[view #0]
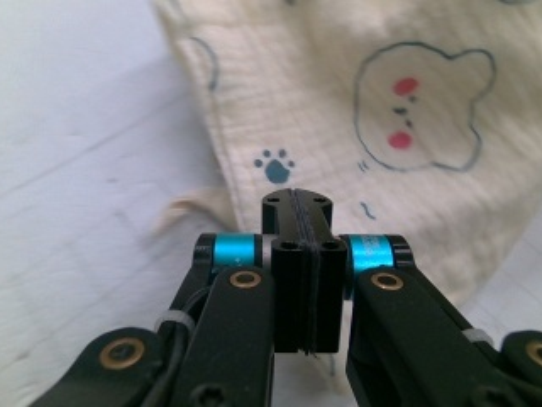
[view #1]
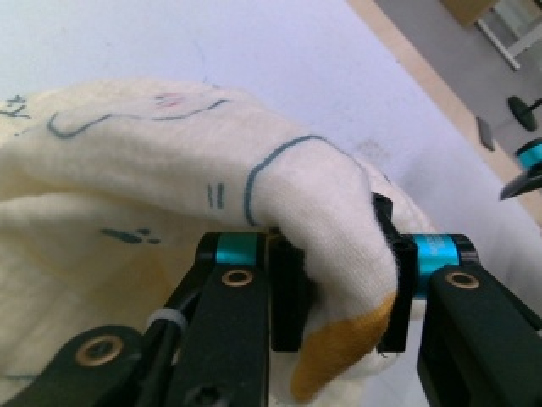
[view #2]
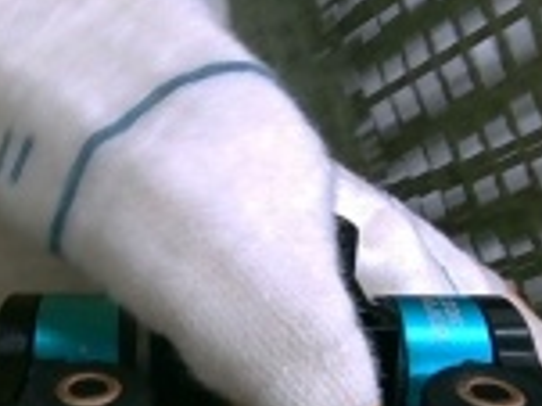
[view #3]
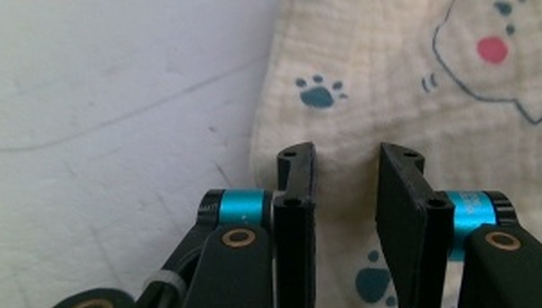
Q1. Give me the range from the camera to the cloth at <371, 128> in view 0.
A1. Roughly 14.4 centimeters from the viewpoint.

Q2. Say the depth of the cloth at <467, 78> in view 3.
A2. Roughly 11.5 centimeters.

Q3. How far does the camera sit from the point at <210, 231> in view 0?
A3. About 12.9 centimeters.

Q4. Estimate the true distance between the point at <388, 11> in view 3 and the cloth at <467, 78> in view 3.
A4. 6.0 centimeters

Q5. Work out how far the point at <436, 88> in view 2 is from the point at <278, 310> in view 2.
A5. It comes to 14.4 centimeters.

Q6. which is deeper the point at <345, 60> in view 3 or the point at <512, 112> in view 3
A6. The point at <345, 60> in view 3 is the more distant one.

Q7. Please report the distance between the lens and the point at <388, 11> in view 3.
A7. 16.1 centimeters from the camera.

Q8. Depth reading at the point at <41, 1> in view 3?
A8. It's roughly 15.7 centimeters from the lens.

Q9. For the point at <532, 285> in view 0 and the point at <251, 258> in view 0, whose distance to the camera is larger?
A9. The point at <532, 285> in view 0, I'd say.

